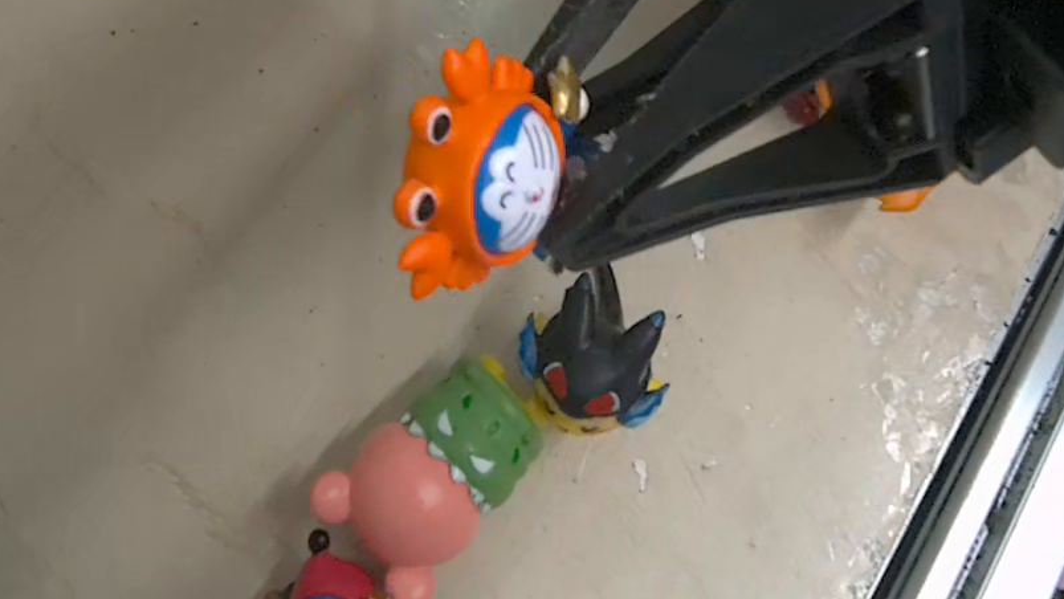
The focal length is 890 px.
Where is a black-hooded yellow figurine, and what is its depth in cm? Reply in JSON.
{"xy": [586, 359], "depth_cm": 25.6}
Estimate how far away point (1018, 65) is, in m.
0.147
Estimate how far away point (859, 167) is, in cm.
17.1
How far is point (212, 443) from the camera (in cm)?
28.9
